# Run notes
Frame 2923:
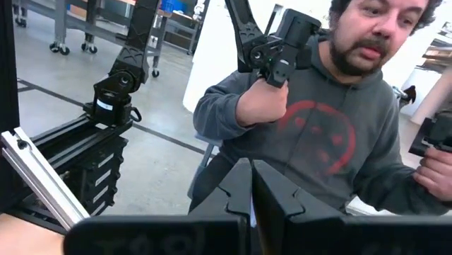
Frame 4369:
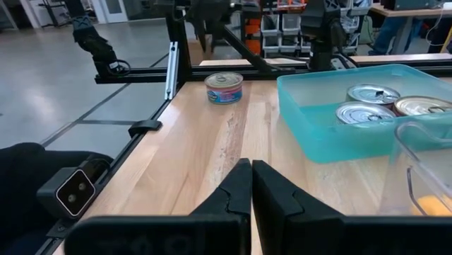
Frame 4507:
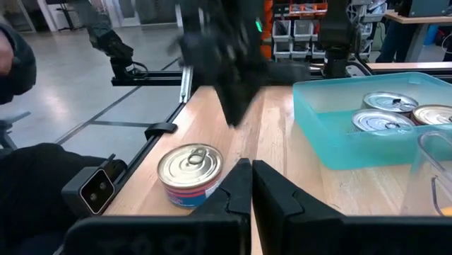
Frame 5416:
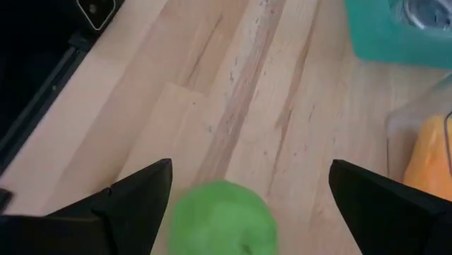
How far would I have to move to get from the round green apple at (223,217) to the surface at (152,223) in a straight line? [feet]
0.4 feet
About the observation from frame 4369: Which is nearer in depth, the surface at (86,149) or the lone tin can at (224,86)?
The lone tin can at (224,86)
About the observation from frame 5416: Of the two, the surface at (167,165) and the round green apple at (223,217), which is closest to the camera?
The surface at (167,165)
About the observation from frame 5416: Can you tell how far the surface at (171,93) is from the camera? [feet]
0.8 feet
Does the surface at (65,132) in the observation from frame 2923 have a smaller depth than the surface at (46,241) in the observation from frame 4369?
Nope
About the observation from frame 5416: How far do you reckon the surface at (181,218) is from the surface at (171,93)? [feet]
0.4 feet
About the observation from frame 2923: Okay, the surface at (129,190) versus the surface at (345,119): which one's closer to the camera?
The surface at (345,119)
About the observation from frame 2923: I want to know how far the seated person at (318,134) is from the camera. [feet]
2.0 feet
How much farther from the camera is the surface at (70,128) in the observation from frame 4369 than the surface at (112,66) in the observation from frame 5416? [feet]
6.0 feet
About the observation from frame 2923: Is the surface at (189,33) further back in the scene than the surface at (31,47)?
Yep
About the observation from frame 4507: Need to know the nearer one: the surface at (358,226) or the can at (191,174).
The surface at (358,226)
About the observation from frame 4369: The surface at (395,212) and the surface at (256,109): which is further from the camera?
The surface at (256,109)
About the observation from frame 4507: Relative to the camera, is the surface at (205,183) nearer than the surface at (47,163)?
Yep
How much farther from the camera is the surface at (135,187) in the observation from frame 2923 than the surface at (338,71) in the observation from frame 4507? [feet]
3.5 feet
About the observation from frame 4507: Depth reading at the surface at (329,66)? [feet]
1.9 feet
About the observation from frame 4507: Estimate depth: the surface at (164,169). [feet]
1.0 feet
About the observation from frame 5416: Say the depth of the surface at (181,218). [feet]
0.7 feet
